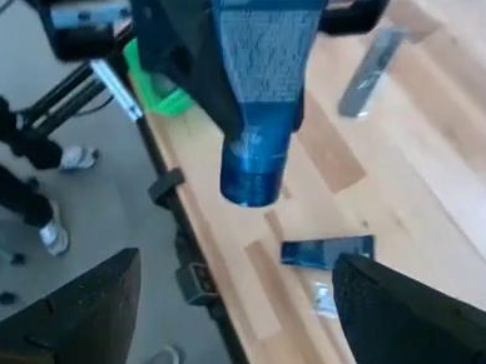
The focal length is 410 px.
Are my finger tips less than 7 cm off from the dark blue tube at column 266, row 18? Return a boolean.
False

